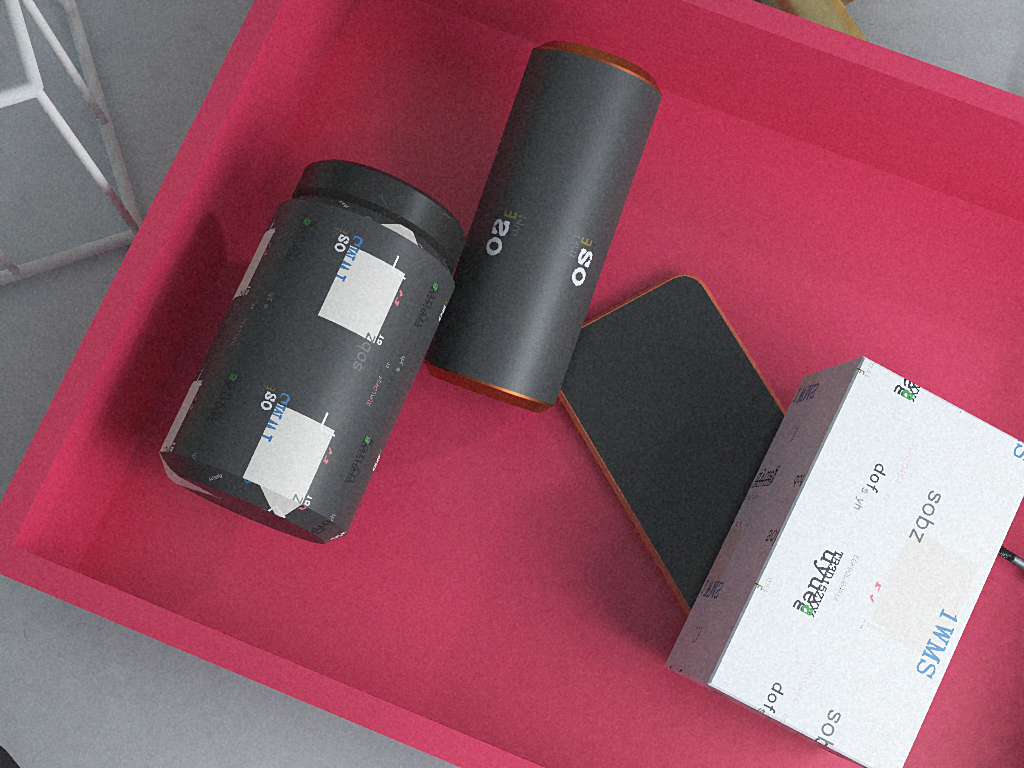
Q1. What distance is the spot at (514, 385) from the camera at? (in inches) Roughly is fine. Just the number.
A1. 20

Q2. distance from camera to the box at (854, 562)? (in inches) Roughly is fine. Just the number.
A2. 18

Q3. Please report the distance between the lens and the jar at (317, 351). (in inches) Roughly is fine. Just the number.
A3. 18

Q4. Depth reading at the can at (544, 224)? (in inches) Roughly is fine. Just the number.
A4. 19

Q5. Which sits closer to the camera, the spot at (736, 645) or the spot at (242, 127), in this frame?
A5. spot at (736, 645)

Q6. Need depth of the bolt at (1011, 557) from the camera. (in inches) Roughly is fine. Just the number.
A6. 21

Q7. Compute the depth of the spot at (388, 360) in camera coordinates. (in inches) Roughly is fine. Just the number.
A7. 19

